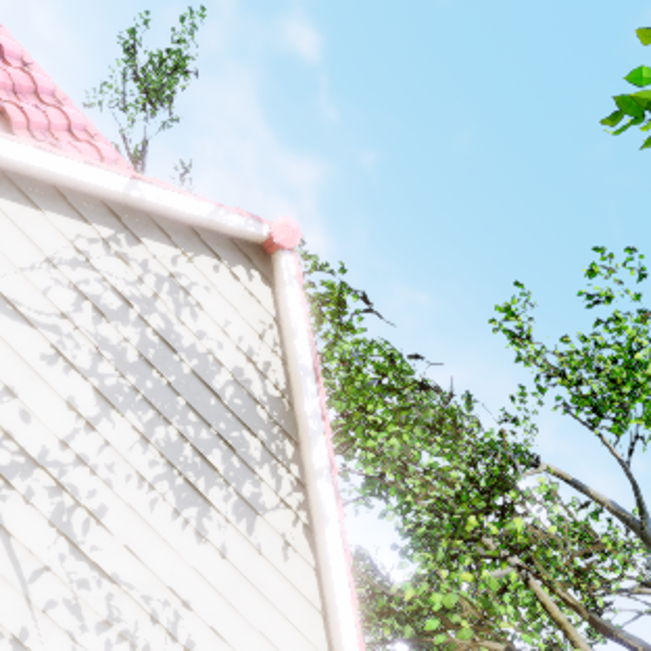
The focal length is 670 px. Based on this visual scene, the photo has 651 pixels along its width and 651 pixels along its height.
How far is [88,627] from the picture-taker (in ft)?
18.8

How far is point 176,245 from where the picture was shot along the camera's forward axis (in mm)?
6772

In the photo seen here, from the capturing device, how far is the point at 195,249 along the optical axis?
684 cm

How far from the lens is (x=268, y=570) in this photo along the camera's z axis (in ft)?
21.1

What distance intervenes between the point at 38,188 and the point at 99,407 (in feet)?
6.82

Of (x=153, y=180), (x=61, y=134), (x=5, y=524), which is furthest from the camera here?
(x=61, y=134)

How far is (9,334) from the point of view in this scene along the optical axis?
595 centimetres

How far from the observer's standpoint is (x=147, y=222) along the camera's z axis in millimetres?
6691

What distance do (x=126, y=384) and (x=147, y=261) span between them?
3.96 ft

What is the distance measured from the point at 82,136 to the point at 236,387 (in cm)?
353

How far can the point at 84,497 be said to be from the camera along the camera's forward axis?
591 cm

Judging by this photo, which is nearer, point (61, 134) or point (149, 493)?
point (149, 493)

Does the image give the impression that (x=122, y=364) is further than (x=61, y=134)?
No

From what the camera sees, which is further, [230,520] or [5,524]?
[230,520]

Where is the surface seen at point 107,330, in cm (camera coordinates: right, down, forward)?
(-198, 5, 631)

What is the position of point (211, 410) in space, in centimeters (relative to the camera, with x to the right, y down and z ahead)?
(-108, 82, 655)

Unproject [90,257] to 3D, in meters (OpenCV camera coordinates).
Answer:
(-2.15, -0.63, 6.38)

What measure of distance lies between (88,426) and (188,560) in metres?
1.49

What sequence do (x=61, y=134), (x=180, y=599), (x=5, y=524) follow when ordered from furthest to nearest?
(x=61, y=134), (x=180, y=599), (x=5, y=524)

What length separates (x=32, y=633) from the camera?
555cm

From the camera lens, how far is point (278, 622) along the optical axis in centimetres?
637

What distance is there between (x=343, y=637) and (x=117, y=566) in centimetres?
217

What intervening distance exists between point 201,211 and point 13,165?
64.8 inches
